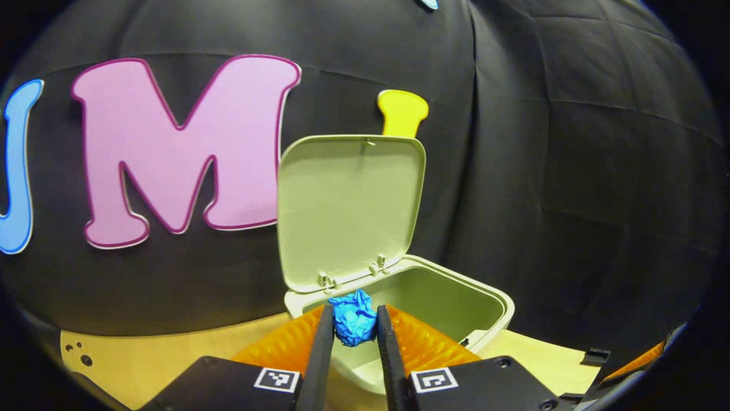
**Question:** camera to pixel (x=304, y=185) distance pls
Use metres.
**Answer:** 0.241 m

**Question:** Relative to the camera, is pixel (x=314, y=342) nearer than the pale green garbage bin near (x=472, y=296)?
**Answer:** yes

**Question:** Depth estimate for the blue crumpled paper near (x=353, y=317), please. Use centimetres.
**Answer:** 12.9 cm

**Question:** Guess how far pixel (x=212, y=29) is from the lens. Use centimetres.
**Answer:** 22.4 cm

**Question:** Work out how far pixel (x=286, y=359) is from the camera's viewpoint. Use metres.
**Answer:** 0.076 m

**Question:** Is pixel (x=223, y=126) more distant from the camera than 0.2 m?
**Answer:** yes

